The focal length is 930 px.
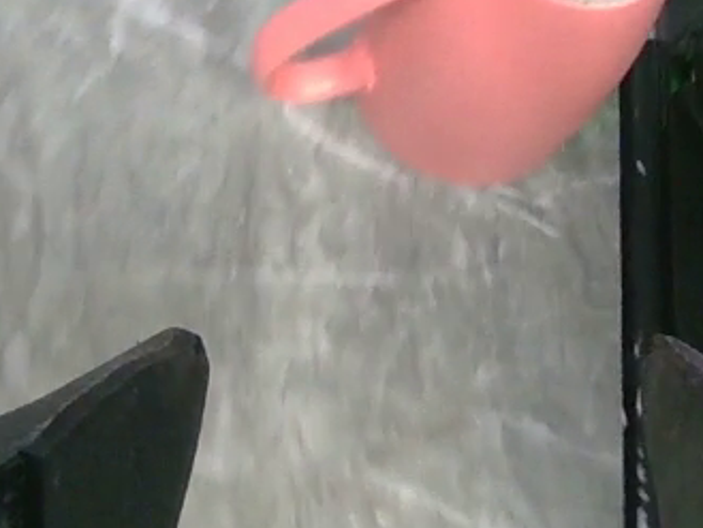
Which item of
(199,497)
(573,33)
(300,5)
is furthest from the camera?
(199,497)

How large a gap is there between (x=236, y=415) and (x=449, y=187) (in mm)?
102

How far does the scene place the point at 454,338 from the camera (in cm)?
29.9

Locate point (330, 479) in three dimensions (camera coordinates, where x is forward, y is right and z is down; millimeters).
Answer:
(282, -6, 65)

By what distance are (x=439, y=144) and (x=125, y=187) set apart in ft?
0.320

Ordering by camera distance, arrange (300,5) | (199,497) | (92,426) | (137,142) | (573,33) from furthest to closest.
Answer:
(137,142), (199,497), (300,5), (573,33), (92,426)

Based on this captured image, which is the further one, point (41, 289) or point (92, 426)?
point (41, 289)

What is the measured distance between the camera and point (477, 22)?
0.756 feet

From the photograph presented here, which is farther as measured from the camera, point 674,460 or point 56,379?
point 56,379

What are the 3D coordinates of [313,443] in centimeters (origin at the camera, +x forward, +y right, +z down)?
(28.4, -1.1, 5.4)

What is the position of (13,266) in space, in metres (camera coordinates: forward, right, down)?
(0.282, -0.097, 0.000)

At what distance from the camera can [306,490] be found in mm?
280

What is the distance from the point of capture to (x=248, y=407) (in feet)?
0.930

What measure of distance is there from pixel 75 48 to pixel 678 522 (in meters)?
0.244

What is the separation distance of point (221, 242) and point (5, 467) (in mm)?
202

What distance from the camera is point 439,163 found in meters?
0.300

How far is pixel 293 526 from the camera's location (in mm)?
278

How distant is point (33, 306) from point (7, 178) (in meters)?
0.040

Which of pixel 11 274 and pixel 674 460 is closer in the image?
pixel 674 460

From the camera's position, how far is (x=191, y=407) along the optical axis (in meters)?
0.147

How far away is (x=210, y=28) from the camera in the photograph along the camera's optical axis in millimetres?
309

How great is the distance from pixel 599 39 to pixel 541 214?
0.317ft

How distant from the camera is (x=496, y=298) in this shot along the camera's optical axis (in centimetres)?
30.4
